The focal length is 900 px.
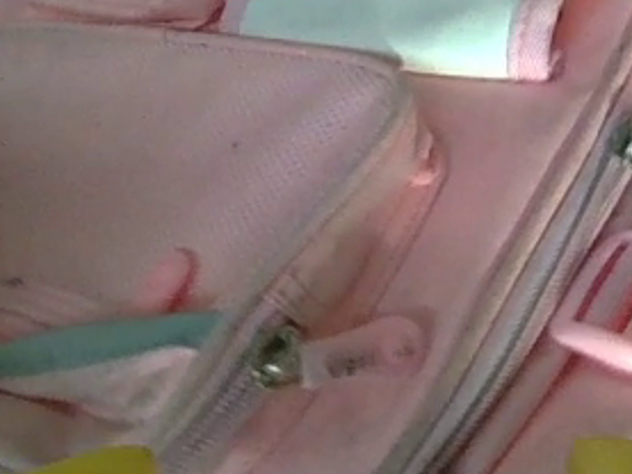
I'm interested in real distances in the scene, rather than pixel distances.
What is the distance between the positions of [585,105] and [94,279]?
13.6cm

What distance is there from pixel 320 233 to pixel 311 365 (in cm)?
3.4

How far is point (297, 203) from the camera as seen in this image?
0.23 m

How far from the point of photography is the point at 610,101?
21.5 cm

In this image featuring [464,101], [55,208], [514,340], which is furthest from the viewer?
[55,208]

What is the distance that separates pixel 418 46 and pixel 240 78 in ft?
0.19

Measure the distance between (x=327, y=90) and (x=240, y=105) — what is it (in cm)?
2.7

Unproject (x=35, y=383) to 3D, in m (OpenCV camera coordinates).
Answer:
(-0.063, 0.033, 0.207)

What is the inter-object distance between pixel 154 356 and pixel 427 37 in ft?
0.38

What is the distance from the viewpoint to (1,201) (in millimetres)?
283

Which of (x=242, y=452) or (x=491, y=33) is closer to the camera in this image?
(x=242, y=452)

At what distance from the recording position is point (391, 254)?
0.716 feet

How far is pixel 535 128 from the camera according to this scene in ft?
0.72

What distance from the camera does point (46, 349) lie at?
21.0 centimetres

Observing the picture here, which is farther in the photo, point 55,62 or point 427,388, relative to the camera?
point 55,62

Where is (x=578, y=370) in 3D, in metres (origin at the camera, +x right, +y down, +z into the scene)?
(0.056, 0.028, 0.193)

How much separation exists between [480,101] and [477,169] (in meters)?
0.02

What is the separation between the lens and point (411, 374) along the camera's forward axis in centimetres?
19.7

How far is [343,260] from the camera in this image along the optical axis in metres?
0.22

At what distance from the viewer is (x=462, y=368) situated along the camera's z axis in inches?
7.67

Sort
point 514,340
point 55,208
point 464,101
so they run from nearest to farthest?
1. point 514,340
2. point 464,101
3. point 55,208

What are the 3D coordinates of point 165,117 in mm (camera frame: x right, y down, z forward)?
(-45, -36, 271)
